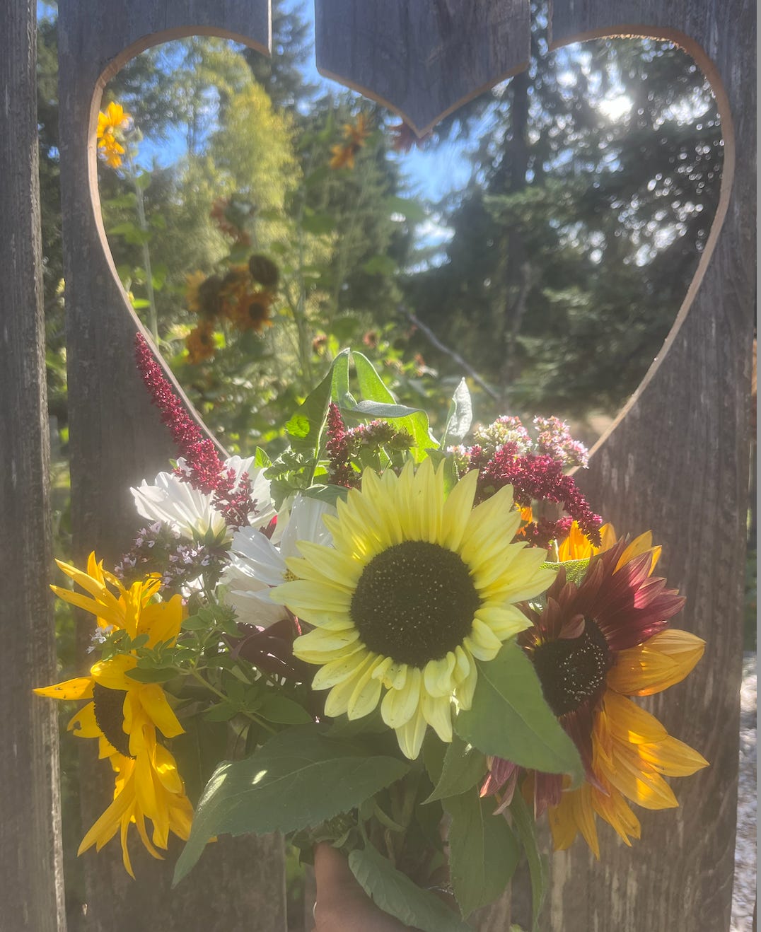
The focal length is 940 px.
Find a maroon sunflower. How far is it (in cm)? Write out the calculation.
Pixel: (596, 688)
Edge pixels: (593, 850), (624, 542)
Apparent size = sqrt((624 - 593)**2 + (850 - 542)**2) = 310 px
Physical size ~ 16.3 cm
Distance from the camera = focal length * physical size / apparent size = 940 * 16.3 / 310 = 49.4 cm
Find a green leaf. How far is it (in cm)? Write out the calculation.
Pixel: (286, 788)
Edge pixels: (193, 822), (397, 759)
Apparent size = sqrt((397 - 193)**2 + (822 - 759)**2) = 214 px
Physical size ~ 10.7 cm
Distance from the camera = focal length * physical size / apparent size = 940 * 10.7 / 214 = 47.0 cm
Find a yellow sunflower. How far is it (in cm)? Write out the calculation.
Pixel: (126, 710)
Edge pixels: (93, 554), (129, 872)
Apparent size = sqrt((129 - 93)**2 + (872 - 554)**2) = 320 px
Physical size ~ 17.8 cm
Distance from the camera = focal length * physical size / apparent size = 940 * 17.8 / 320 = 52.3 cm
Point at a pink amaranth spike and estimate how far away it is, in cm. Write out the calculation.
Pixel: (193, 444)
Edge pixels: (135, 336), (243, 524)
Apparent size = sqrt((243 - 135)**2 + (524 - 336)**2) = 217 px
Physical size ~ 12.6 cm
Distance from the camera = focal length * physical size / apparent size = 940 * 12.6 / 217 = 54.6 cm
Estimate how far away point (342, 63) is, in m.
0.69
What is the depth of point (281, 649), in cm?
52.5
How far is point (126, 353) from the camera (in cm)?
71.0
